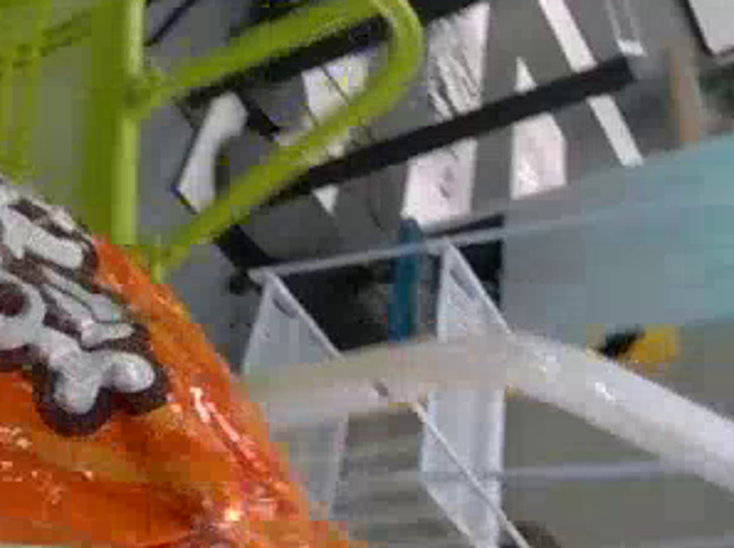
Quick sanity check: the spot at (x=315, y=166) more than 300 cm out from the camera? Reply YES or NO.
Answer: NO
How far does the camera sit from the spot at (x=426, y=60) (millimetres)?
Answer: About 3442 mm
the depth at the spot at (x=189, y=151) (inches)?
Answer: About 80.1 in
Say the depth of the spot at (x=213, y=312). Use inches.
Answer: About 79.7 in
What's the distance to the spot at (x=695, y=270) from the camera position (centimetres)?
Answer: About 200.9 cm
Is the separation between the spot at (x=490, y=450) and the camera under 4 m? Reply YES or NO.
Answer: YES
